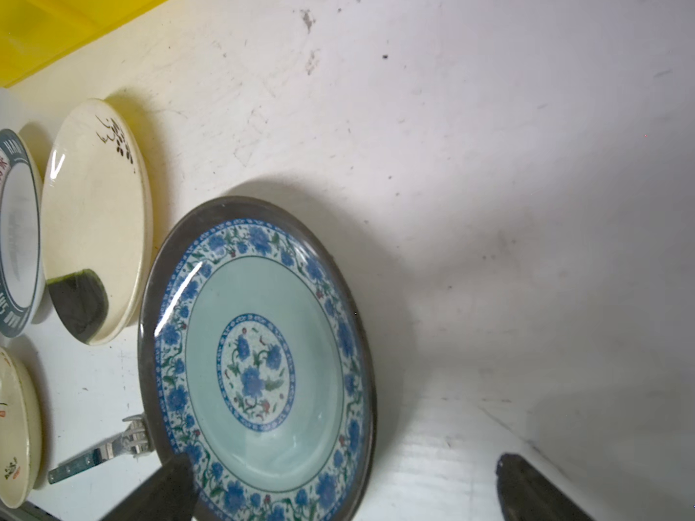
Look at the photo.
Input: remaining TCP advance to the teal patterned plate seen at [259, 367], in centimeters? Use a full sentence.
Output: In the pointing direction, the distance still to close between the jaws and the teal patterned plate seen at [259, 367] is 6.4 centimeters.
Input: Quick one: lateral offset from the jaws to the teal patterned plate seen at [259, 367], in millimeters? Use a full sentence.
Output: The arm's lateral step to align the jaws with the teal patterned plate seen at [259, 367] is 38 millimeters left.
